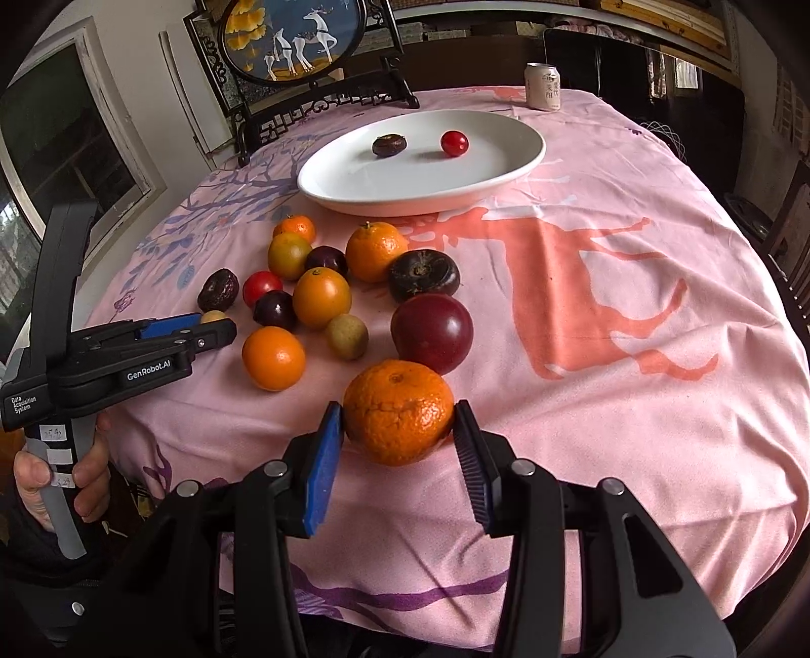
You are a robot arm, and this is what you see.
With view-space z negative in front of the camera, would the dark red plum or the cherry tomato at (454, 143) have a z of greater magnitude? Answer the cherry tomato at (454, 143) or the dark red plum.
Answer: the cherry tomato
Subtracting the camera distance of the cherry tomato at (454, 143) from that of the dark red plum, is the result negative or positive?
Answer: negative
